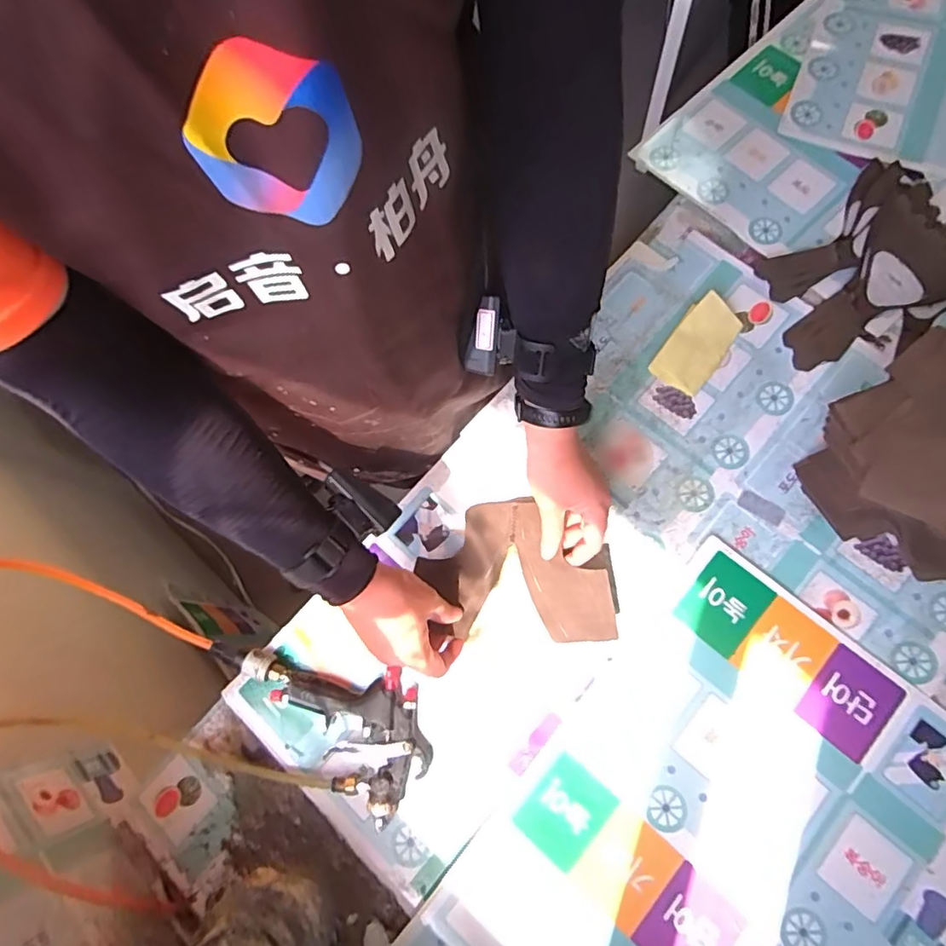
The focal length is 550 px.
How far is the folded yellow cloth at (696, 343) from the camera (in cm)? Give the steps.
Edge pixels: (726, 303), (664, 385)
Real span ≈ 11.7 cm
Span in pixels = √((726 - 664)² + (385 - 303)²) = 103 px
Distance from the camera = focal length · real span / span in pixels = 550 · 11.7 / 103 = 62.5 cm
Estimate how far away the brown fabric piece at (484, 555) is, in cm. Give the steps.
Edge pixels: (414, 570), (612, 570)
Real span ≈ 20.2 cm
Span in pixels = 612 - 414 = 198 px
Distance from the camera = focal length · real span / span in pixels = 550 · 20.2 / 198 = 56.1 cm
